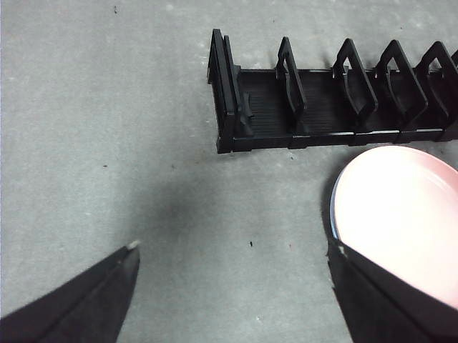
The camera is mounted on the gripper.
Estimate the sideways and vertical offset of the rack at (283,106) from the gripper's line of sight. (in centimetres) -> right by 6.3 cm, up by 0.2 cm
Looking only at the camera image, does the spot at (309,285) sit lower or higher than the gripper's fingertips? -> lower
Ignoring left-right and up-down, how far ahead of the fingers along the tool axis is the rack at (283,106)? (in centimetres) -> 32.3 cm
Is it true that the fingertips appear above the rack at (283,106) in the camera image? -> no
